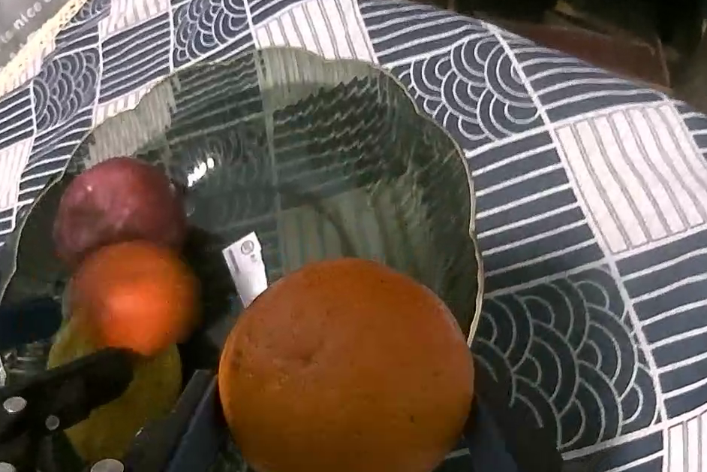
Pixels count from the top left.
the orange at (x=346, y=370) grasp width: 5.6 cm
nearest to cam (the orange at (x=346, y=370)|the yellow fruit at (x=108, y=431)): The orange
